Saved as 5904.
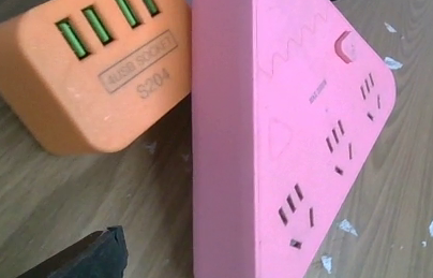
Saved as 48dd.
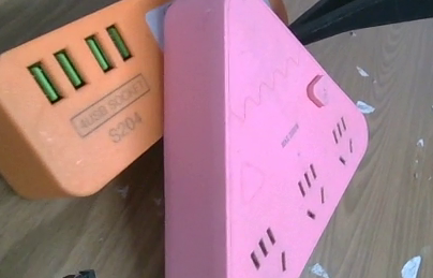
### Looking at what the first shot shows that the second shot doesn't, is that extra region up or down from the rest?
down

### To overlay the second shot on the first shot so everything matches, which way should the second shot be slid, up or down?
up

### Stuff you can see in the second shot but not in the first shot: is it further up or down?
up

